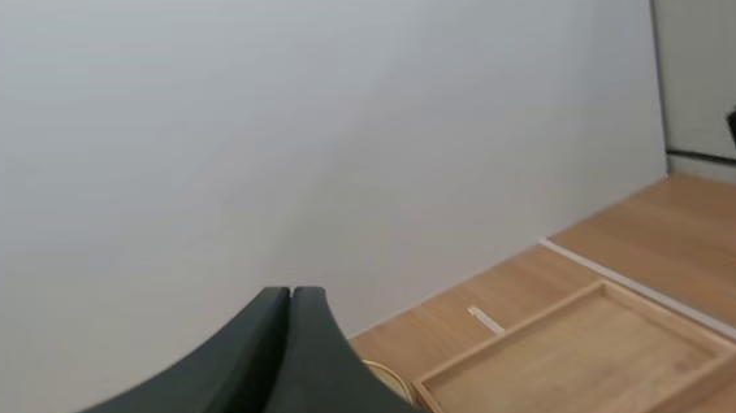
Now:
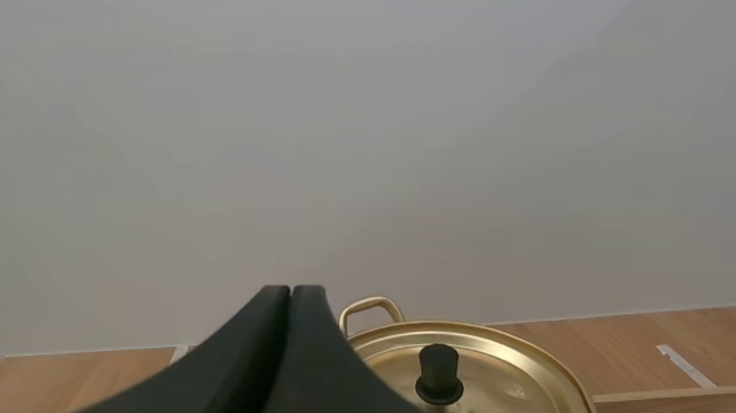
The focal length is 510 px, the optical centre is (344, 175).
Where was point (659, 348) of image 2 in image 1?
[470, 310]
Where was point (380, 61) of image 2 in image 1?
[209, 186]
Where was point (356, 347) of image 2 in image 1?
hidden
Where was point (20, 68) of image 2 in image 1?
out of view
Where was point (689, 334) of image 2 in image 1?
[488, 290]
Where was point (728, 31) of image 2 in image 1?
[447, 82]
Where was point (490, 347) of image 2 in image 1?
hidden
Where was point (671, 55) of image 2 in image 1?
[416, 109]
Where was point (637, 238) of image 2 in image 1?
[438, 236]
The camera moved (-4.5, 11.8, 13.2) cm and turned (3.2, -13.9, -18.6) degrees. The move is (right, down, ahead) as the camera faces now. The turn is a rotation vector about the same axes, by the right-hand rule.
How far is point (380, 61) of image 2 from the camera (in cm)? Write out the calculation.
Match in image 1: (209, 186)
Lens distortion: small
Corrected for the turn = (209, 186) rotated by (-3.2, 13.9, 18.6) degrees = (333, 191)
Shift in y = 191 - 61 = 130 px
Pixels from centre = 191 - 175 = 16 px
Depth = (focal length * move down - pixels from centre * move ahead) / shift = (510 * 11.8 - 16 * 13.2) / 130 = (6018 - 211.2) / 130 = 5806.8 / 130 = 44.7 cm
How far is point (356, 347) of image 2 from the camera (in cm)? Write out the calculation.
Match in image 1: hidden, so can't triangulate
Depth by eye ~ 35.2 cm
